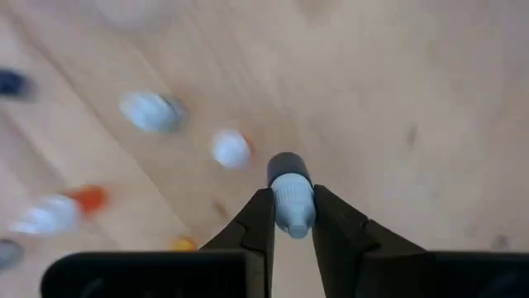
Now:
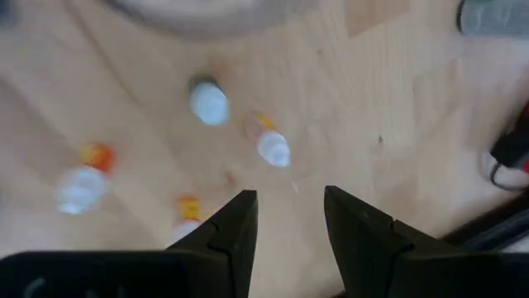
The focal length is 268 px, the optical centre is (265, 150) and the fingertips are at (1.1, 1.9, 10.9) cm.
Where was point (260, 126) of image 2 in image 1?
[240, 146]
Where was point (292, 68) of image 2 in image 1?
[254, 73]
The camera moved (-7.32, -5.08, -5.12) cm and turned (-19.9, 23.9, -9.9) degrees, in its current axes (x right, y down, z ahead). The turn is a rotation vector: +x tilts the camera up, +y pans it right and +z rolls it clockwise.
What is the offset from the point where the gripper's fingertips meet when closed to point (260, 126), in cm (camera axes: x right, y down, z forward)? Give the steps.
Same point in image 1: (240, 146)
Lens distortion: small
With the camera's turn undone = (240, 146) rotated by (19.9, -23.9, 9.9) degrees = (118, 23)
Shift in x = 118 - 260 = -142 px
Pixels from centre = 118 - 265 = -147 px
Depth = (focal length × move right - pixels from centre × move ahead) / shift = (268 × (-7.32) - (-147) × (-5.12)) / (-142) = (-1961.76 - 752.64) / (-142) = -2714.4 / (-142) = 19.1 cm
Right of the camera = (x - centre x) × depth / focal length = (260 - 265) × 19.1 / 268 = -0.4 cm
Down from the camera = (y - centre y) × depth / focal length = (126 - 150) × 19.1 / 268 = -1.7 cm
Offset = (right, down, depth) - fingertips = (-0.4, -1.7, 19.1) - (1.1, 1.9, 10.9) = (-1.5, -3.6, 8.2) cm
Between the fingers? no
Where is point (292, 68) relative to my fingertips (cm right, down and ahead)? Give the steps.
Same point in image 1: (254, 73)
Lens distortion: small
With the camera's turn undone = (254, 73) rotated by (19.9, -23.9, 9.9) degrees = (146, -75)
Shift in x = 146 - 292 = -146 px
Pixels from centre = 146 - 265 = -119 px
Depth = (focal length × move right - pixels from centre × move ahead) / shift = (268 × (-7.32) - (-119) × (-5.12)) / (-146) = (-1961.76 - 609.28) / (-146) = -2571.04 / (-146) = 17.6 cm
Right of the camera = (x - centre x) × depth / focal length = (292 - 265) × 17.6 / 268 = 1.8 cm
Down from the camera = (y - centre y) × depth / focal length = (68 - 150) × 17.6 / 268 = -5.4 cm
Offset = (right, down, depth) - fingertips = (1.8, -5.4, 17.6) - (1.1, 1.9, 10.9) = (0.7, -7.3, 6.7) cm
Between the fingers? no
